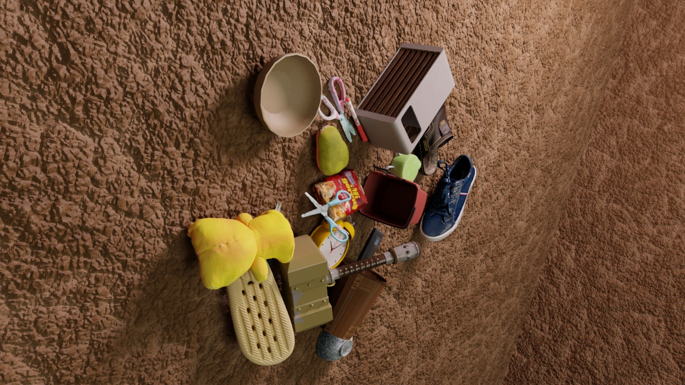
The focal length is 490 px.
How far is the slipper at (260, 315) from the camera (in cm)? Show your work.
Edge pixels: (246, 271), (277, 364)
Real span across the line of sight: about 19.8 cm
Span in pixels = sqrt((277 - 246)^2 + (364 - 271)^2) = 98 px
Depth = focal length * real span / span in pixels = 490 * 19.8 / 98 = 99.0 cm
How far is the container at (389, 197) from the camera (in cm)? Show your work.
Edge pixels: (363, 186), (422, 213)
Real span across the line of sight: about 15.9 cm
Span in pixels = sqrt((422 - 363)^2 + (213 - 186)^2) = 65 px
Depth = focal length * real span / span in pixels = 490 * 15.9 / 65 = 119.9 cm
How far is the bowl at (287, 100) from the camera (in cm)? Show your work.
Edge pixels: (288, 53), (288, 137)
Real span across the line of sight: about 15.6 cm
Span in pixels = 137 - 53 = 84 px
Depth = focal length * real span / span in pixels = 490 * 15.6 / 84 = 91.0 cm
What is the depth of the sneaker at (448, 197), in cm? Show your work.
Edge pixels: (462, 154), (435, 241)
Real span across the line of sight: about 27.3 cm
Span in pixels = sqrt((462 - 435)^2 + (241 - 154)^2) = 91 px
Depth = focal length * real span / span in pixels = 490 * 27.3 / 91 = 147.0 cm
